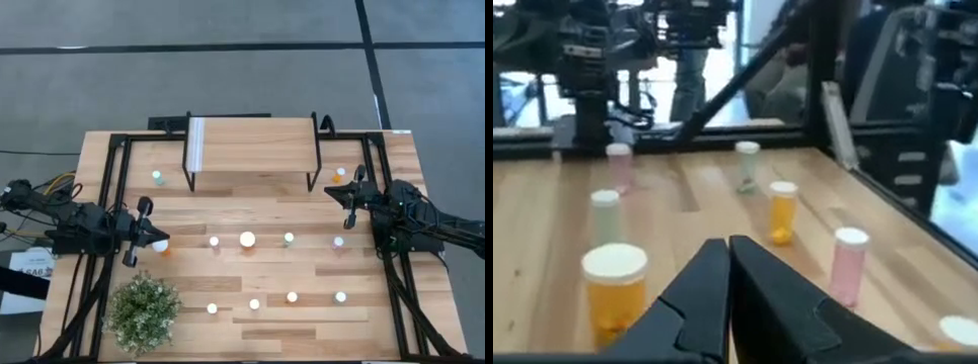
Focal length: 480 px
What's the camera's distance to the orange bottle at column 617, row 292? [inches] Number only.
12.7
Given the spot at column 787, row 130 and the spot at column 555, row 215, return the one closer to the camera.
spot at column 555, row 215
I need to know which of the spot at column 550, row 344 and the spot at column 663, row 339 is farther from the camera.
spot at column 550, row 344
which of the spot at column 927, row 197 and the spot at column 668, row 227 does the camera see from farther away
spot at column 927, row 197
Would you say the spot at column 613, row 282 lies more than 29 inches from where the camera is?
Nope.
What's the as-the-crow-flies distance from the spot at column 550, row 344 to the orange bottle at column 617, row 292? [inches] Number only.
2.9
